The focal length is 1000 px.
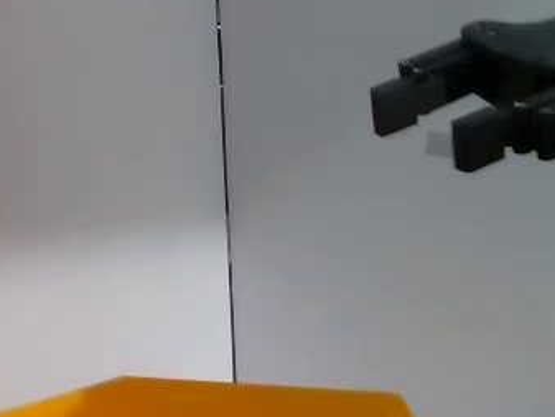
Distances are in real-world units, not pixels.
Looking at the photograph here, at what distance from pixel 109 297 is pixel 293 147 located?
22.7cm

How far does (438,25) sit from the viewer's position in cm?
81.8

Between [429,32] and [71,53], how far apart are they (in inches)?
11.58

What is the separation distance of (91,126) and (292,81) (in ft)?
0.708

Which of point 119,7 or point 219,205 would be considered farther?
point 219,205

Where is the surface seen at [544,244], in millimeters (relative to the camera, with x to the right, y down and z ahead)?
(213, 29, 790)

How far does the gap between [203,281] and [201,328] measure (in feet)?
0.131

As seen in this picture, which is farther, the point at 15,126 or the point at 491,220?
the point at 491,220

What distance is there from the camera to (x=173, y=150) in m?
0.811

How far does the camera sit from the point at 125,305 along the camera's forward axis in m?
0.742

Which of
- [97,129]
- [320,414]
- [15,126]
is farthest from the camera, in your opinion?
[97,129]

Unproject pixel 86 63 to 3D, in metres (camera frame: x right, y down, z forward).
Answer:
(-0.132, -0.101, 0.711)

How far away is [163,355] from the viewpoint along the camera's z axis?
2.583 ft

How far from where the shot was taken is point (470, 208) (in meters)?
0.811

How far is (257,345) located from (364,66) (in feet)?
0.851

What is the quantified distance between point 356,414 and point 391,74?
39.1 centimetres

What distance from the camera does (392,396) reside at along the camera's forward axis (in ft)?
1.654

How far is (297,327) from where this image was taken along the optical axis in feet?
2.847

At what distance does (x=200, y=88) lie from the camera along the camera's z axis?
855 mm

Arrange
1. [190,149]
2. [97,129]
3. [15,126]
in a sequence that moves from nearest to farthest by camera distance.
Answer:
1. [15,126]
2. [97,129]
3. [190,149]

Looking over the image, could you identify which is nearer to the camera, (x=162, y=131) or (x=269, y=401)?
(x=269, y=401)

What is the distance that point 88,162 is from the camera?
708 millimetres

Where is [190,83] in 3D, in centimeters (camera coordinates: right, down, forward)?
(-7.2, -10.4, 84.0)
